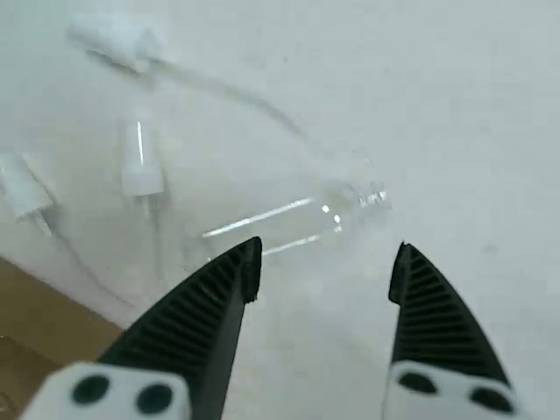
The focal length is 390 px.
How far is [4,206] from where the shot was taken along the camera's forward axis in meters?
0.262

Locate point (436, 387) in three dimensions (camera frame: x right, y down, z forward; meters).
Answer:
(0.030, 0.033, 0.074)

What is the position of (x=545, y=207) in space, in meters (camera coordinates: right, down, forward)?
(0.153, -0.002, 0.223)

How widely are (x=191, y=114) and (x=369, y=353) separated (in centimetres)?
18.8

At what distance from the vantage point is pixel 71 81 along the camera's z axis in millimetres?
238

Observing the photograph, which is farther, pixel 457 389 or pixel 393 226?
pixel 393 226

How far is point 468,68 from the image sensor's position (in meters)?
0.211

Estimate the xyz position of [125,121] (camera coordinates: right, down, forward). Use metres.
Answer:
(-0.092, -0.053, 0.239)

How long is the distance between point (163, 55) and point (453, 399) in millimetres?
221

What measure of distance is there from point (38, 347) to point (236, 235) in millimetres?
133

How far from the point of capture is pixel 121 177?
0.248 m

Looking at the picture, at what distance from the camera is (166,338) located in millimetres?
91

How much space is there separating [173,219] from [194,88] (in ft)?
0.266

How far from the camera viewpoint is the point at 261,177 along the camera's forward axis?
0.777 feet

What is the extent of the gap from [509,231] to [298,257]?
4.95 inches

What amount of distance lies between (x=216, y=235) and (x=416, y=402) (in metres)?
0.191

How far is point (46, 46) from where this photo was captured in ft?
0.771

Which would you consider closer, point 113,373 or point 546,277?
point 113,373

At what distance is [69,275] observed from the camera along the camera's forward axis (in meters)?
0.269

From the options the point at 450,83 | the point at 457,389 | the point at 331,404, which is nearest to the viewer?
the point at 457,389

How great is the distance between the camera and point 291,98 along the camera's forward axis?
0.225m

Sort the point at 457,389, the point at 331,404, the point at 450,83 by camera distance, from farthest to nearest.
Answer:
the point at 331,404 > the point at 450,83 > the point at 457,389

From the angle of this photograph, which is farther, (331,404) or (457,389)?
(331,404)
